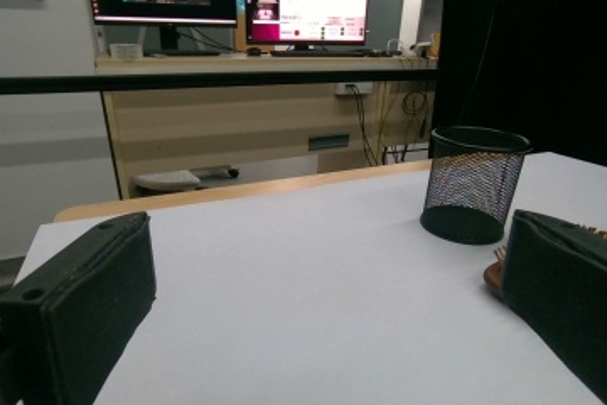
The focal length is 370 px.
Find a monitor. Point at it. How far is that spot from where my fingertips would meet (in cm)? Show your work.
Where the fingertips would meet: at (318, 226), depth ~ 11.4 cm
Monitor: at (300, 24), depth ~ 173.7 cm
Forward = object depth - fingertip depth = 173.7 - 11.4 = 162.3 cm
Right of the fingertips ~ 5.4 cm
Down from the fingertips ~ -85.4 cm
Straight-line distance = sqrt(forward**2 + right**2 + down**2) = sqrt(162.3**2 + 5.4**2 + (-85.4)**2) = 183.5 cm
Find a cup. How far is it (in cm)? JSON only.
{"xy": [479, 154], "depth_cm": 32.2}
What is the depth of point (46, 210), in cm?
130.1
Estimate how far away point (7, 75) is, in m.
1.11
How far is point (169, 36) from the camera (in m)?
1.70
